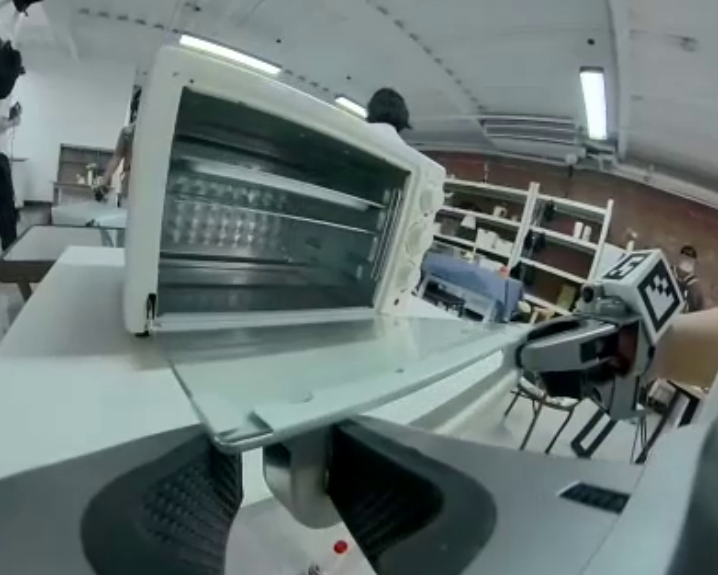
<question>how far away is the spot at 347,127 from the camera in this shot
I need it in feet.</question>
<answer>1.0 feet</answer>
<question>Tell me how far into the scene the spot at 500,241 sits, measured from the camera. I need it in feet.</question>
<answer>12.5 feet</answer>
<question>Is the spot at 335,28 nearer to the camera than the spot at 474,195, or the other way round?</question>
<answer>the spot at 335,28</answer>
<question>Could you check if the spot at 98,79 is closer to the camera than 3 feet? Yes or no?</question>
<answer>no</answer>
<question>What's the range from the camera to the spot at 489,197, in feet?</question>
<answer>13.2 feet</answer>
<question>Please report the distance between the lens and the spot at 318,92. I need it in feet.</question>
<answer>12.5 feet</answer>
